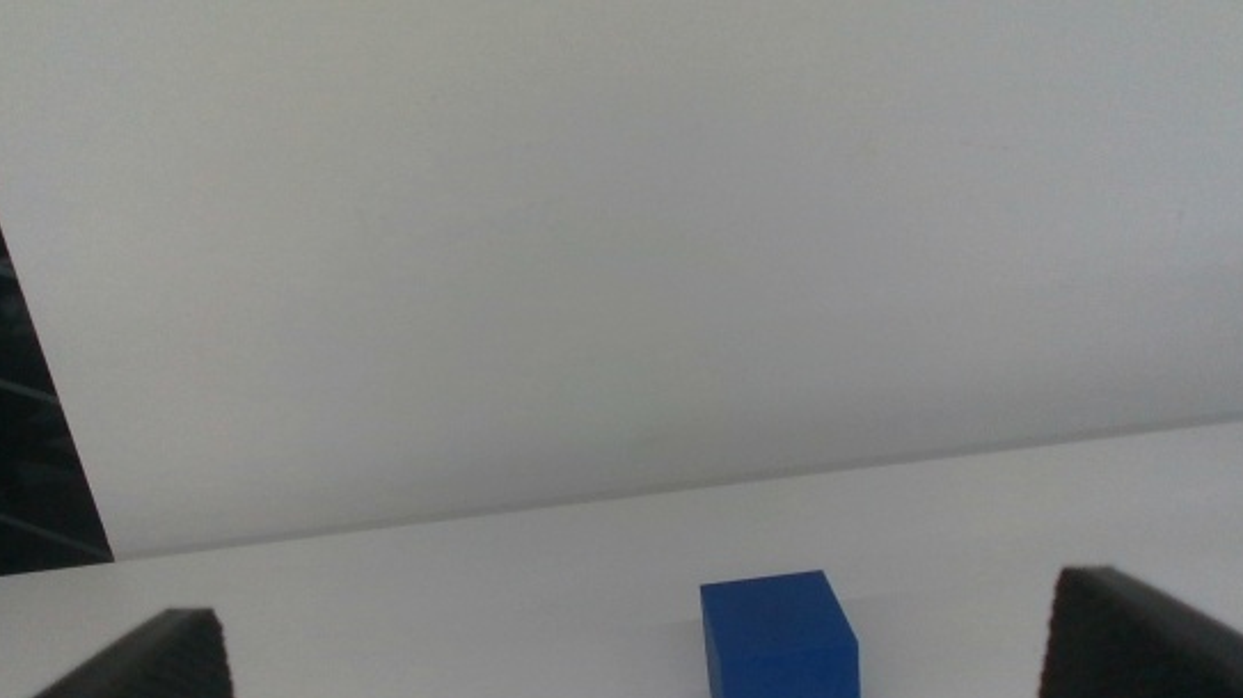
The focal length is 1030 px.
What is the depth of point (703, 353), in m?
0.616
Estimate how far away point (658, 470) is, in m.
0.644
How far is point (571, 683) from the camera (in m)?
0.452
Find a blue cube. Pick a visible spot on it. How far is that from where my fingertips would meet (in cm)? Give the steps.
Where the fingertips would meet: at (639, 666), depth ≈ 11.9 cm
Blue cube: at (781, 637), depth ≈ 37.5 cm
Forward = object depth - fingertip depth = 37.5 - 11.9 = 25.6 cm
Right of the fingertips ≈ 6.0 cm
Down from the fingertips ≈ 5.1 cm
Total distance = √(forward² + right² + down²) = √(25.6² + 6.0² + 5.1²) = 26.8 cm
